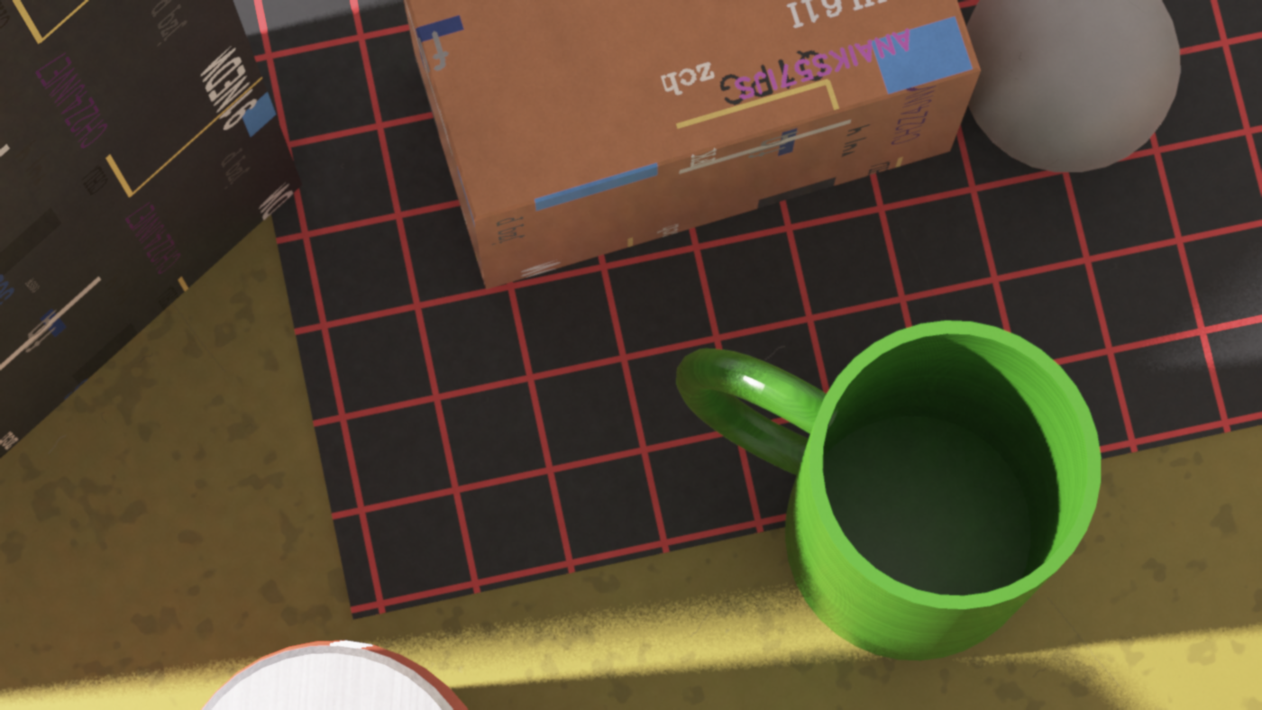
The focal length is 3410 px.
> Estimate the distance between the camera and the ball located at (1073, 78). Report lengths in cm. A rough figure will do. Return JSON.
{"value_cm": 86}
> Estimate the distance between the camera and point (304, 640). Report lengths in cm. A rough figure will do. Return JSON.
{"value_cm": 88}
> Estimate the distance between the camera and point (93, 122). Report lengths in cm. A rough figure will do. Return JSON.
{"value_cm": 73}
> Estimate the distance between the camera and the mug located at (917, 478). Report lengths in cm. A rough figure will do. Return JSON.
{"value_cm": 89}
